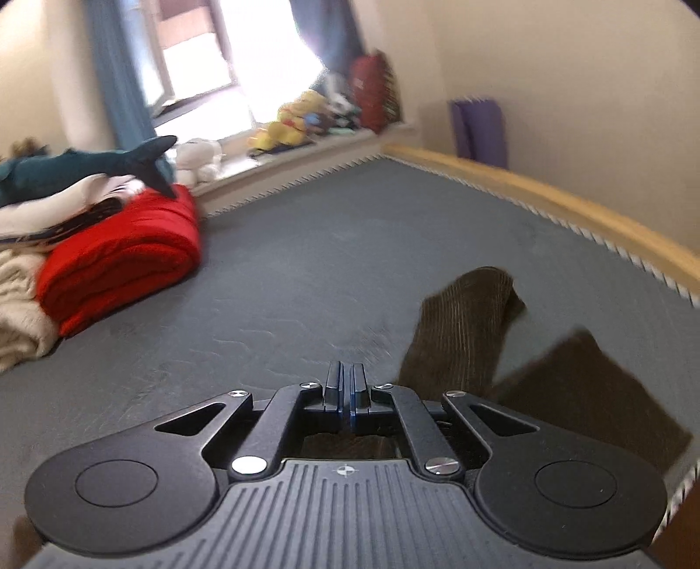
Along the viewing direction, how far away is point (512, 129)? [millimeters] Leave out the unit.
1103
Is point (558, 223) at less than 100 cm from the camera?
yes
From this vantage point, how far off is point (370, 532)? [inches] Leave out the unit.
1.7
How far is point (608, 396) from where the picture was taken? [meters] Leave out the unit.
0.287
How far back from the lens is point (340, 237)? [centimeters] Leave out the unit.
88.0
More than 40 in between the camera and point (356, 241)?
no
